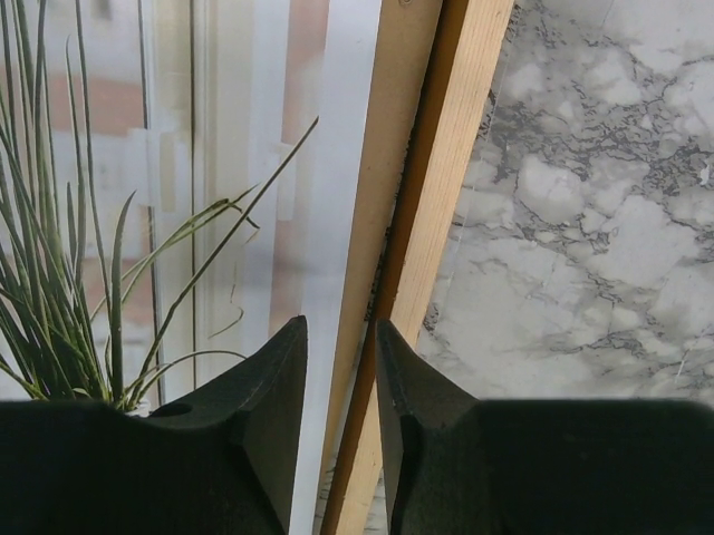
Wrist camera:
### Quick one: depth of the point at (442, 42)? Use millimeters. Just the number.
140

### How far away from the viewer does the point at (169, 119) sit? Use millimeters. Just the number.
136

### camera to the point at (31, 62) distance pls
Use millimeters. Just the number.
122

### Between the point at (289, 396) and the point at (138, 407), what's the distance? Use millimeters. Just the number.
98

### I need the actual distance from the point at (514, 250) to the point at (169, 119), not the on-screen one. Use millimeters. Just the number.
146

